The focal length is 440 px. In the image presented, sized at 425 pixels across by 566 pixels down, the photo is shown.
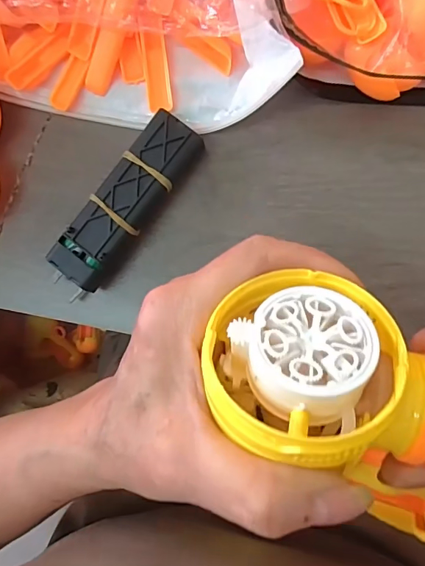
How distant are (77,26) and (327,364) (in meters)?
0.244

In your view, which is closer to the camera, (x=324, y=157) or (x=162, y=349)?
(x=162, y=349)

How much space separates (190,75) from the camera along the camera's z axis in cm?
26.5

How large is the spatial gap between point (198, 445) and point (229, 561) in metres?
0.085

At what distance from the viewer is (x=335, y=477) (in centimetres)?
12.1

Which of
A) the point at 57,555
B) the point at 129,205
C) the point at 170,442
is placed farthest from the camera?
the point at 129,205

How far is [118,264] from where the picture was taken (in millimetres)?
253

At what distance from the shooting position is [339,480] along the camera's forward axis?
121mm

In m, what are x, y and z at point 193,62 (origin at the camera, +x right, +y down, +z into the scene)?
(-0.012, -0.134, 0.265)

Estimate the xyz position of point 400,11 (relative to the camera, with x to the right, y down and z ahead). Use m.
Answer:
(0.093, -0.134, 0.216)

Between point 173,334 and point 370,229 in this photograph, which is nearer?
point 173,334

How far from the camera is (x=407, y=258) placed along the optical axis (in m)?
0.251

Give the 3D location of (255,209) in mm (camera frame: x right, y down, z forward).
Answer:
(26, -44, 262)

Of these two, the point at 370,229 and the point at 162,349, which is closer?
the point at 162,349

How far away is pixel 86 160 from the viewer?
0.271m

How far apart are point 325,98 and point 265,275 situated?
164 mm

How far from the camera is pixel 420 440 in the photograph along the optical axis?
125mm

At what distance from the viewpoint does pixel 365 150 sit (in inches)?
10.00

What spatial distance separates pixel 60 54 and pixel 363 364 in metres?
0.262

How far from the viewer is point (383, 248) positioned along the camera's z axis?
9.95 inches

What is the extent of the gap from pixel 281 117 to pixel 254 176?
0.038 metres

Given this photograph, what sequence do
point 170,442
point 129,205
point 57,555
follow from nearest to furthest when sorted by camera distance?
point 170,442 < point 57,555 < point 129,205

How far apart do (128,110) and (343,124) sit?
5.14 inches
